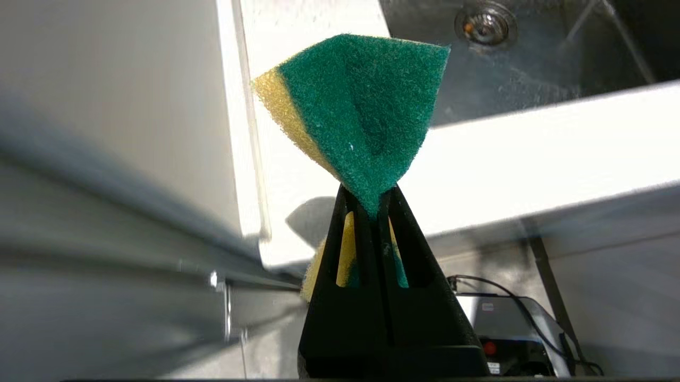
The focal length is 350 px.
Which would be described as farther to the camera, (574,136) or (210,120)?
(574,136)

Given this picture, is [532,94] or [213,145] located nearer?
[213,145]

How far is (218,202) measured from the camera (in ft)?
0.802

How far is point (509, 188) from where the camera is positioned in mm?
325

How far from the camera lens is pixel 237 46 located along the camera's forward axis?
1.020ft

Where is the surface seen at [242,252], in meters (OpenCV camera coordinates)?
(-0.084, 0.048, 0.290)

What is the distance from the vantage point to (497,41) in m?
0.665

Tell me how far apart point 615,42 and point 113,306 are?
0.861 m

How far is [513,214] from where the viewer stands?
0.317m

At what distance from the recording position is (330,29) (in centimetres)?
36.6

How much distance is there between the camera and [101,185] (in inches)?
5.95

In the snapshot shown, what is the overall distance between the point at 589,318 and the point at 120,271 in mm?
1129

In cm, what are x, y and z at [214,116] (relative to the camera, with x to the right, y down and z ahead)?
(-9.8, -6.0, 26.5)

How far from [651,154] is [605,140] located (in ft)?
0.142

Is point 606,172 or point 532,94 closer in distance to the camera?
point 606,172

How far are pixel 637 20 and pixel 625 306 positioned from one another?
62.0 centimetres

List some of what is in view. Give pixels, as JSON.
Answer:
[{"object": "green-and-yellow sponge", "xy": [362, 105]}]

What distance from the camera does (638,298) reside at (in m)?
0.762
